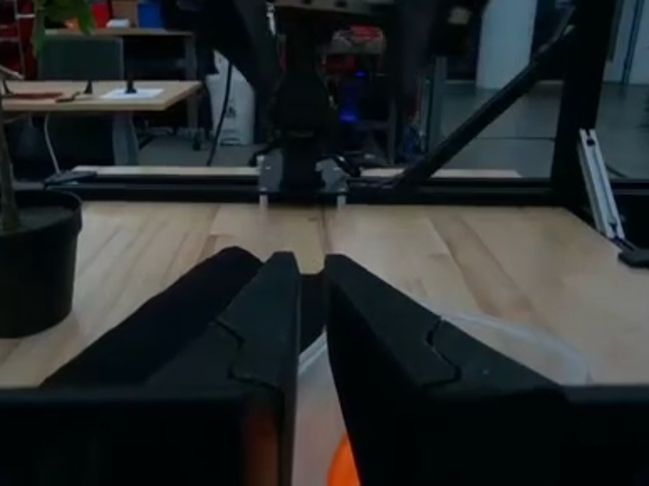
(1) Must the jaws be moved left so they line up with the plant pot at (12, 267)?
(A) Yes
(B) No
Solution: (A) Yes
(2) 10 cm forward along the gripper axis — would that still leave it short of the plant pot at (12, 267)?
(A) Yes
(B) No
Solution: (A) Yes
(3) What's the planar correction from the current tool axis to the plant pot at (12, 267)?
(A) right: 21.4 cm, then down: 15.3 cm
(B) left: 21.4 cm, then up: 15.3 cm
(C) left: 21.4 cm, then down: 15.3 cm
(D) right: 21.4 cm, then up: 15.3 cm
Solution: (C) left: 21.4 cm, then down: 15.3 cm
